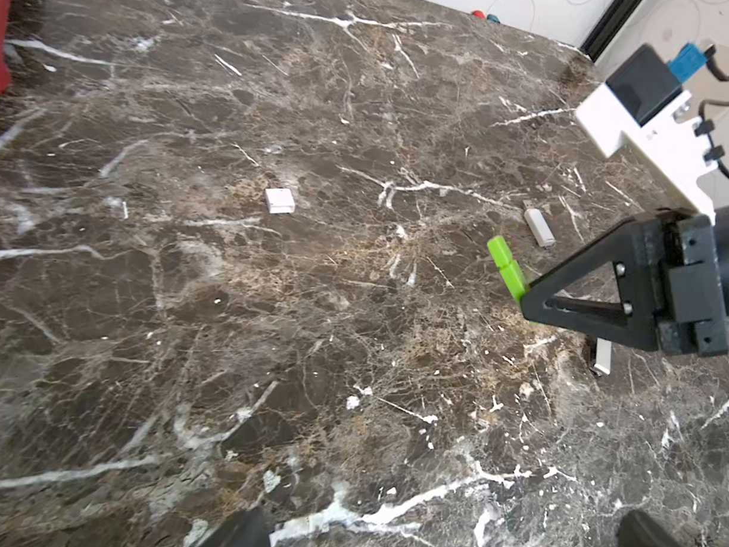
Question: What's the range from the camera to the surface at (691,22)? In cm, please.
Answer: 59.8 cm.

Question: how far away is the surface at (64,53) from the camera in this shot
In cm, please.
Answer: 34.2 cm.

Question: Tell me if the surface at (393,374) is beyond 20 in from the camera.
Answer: No.

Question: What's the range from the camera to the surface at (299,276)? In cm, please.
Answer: 30.1 cm.

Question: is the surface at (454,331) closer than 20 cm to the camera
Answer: No.

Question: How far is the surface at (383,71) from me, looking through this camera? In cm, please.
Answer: 46.1 cm.

